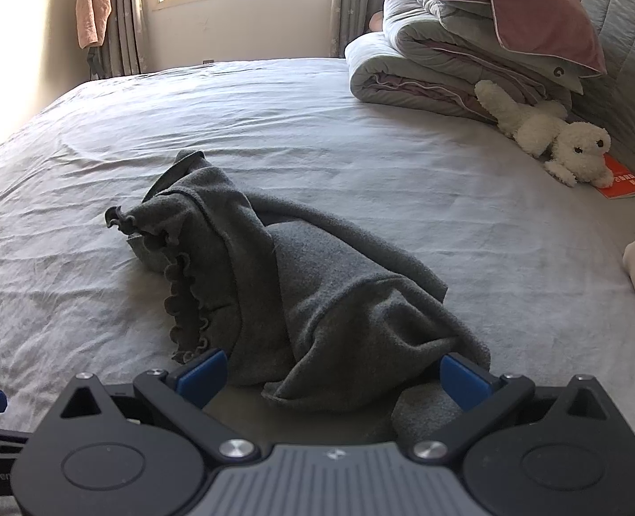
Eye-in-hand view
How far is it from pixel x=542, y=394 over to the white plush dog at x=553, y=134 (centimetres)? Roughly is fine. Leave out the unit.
63

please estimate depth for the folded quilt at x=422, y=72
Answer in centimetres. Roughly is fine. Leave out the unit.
64

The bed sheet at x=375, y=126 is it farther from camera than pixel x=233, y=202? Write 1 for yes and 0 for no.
1

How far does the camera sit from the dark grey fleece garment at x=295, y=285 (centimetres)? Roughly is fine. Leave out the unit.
21

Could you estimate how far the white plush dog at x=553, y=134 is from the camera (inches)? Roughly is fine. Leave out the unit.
19

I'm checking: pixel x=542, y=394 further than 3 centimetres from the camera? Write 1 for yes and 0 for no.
1

